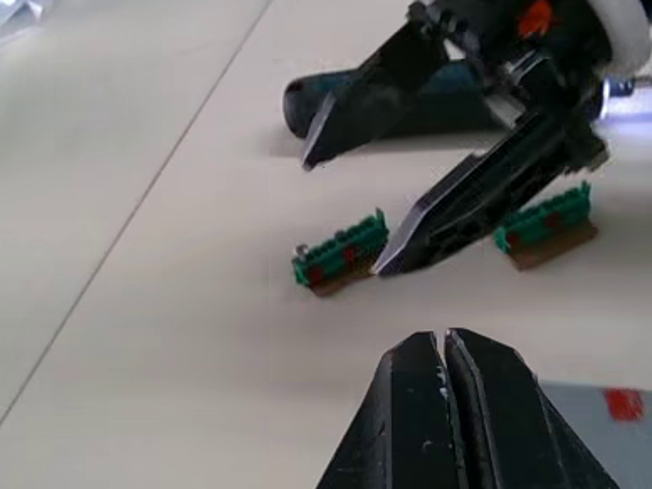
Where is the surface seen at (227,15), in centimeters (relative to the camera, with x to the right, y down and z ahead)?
(-7.4, -17.5, 53.0)

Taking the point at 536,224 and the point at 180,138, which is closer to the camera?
the point at 536,224

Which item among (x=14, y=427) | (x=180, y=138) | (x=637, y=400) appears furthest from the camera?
(x=180, y=138)

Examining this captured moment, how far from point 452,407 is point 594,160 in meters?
0.171

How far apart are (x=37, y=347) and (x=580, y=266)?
0.249 meters

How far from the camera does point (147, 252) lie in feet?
1.131

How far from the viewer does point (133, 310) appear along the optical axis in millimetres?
317

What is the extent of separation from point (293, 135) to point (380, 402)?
332 mm

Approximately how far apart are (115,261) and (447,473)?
12.01 inches

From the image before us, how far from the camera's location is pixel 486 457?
0.064 metres

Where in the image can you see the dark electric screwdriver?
[456,106]

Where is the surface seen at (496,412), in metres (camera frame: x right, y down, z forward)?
(0.019, 0.018, 0.069)

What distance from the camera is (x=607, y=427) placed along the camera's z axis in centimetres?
17.0

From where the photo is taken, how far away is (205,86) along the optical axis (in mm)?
456

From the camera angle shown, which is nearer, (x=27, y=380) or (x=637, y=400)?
(x=637, y=400)

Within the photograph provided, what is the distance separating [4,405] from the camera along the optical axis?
11.42 inches

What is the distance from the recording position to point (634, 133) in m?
0.341

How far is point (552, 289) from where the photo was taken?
278mm
